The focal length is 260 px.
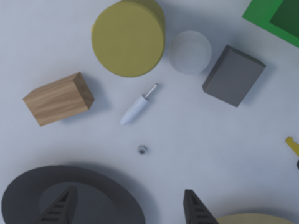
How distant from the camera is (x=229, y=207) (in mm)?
318

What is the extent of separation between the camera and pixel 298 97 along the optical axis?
250 millimetres

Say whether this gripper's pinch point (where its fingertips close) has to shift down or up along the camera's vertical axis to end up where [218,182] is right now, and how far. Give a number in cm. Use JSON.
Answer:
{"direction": "down", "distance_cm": 3.2}

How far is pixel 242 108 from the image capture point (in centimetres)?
25.9

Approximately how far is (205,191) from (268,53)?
0.553 ft

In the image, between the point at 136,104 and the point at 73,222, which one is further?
the point at 73,222

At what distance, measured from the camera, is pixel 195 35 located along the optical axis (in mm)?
205

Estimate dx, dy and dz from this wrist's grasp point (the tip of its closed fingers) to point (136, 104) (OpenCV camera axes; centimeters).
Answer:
(-0.2, -5.5, 10.3)

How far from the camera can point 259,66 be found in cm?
22.1

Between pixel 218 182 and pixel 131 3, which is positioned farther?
pixel 218 182

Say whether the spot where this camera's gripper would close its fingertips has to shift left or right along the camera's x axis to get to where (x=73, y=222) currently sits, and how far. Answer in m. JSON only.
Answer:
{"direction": "left", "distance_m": 0.088}

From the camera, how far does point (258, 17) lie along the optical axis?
0.613 ft

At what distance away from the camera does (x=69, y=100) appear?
0.783ft

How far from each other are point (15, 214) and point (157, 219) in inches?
6.93

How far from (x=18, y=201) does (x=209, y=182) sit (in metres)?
0.23

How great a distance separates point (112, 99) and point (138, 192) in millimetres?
124

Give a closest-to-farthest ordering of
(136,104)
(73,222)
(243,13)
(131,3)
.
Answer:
(131,3), (243,13), (136,104), (73,222)

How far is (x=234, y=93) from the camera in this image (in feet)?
0.77

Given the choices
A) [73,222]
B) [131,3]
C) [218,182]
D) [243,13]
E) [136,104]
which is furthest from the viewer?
[73,222]

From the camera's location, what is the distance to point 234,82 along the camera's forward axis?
228mm

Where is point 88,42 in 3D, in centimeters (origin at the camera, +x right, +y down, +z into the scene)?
(-5.6, -6.3, 23.7)

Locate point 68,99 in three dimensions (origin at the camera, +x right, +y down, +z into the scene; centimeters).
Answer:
(-7.4, -1.2, 23.8)

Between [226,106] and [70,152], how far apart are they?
0.18 meters

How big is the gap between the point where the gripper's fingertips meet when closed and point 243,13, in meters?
0.17

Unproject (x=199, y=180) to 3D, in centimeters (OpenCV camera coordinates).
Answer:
(5.7, 7.9, 30.2)

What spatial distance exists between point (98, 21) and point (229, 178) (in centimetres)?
22.8
